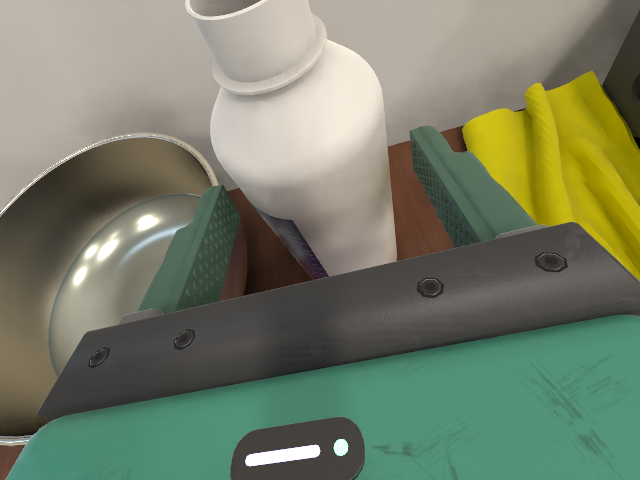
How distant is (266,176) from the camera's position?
105 mm

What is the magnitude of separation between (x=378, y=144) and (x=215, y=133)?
0.058 meters

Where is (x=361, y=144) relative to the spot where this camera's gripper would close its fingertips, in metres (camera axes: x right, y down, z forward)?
(0.014, -0.002, -0.045)

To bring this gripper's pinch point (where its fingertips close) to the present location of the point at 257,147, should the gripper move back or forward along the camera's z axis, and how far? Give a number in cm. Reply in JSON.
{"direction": "back", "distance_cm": 4.8}

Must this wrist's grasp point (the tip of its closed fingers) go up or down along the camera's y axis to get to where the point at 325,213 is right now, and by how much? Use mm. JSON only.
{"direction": "down", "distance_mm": 19}

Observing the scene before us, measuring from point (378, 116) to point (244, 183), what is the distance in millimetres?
51

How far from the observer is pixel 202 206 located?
13.7 cm

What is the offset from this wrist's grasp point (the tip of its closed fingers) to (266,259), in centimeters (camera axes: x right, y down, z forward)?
(-4.3, 4.5, 11.2)

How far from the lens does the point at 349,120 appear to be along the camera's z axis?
100 millimetres

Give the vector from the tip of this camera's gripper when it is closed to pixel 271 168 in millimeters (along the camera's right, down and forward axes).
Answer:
(-14, 7, -47)

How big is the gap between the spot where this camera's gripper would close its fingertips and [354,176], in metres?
0.040

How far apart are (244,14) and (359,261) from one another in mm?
121

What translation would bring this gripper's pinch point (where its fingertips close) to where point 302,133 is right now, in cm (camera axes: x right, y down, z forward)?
(-0.4, -0.3, -5.2)

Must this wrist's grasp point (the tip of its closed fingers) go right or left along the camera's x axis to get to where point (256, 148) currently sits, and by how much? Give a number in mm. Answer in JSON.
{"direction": "left", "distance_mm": 19}

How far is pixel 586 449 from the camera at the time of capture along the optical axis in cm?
3.6

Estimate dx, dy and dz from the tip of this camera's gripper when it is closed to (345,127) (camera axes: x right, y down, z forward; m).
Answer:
(0.009, -0.006, -0.050)

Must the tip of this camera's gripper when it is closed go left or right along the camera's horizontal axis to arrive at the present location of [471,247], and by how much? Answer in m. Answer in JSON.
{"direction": "right", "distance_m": 0.031}

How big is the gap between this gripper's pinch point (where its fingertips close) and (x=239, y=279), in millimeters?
88

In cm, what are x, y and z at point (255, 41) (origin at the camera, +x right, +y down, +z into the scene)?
(-1.6, -5.0, 8.1)

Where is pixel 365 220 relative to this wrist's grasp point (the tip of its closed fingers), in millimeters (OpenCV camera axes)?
(21, 21, -10)
